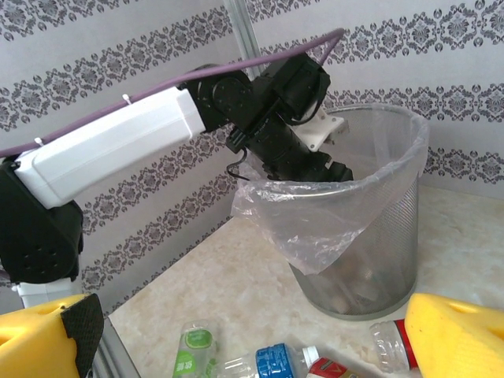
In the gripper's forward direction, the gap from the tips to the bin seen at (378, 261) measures 280 mm.
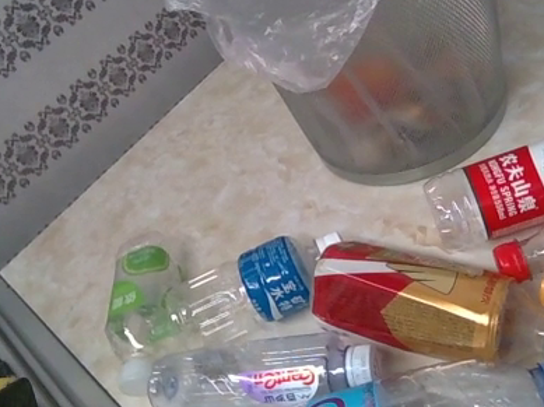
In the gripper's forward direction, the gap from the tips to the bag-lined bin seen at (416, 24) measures 355 mm.
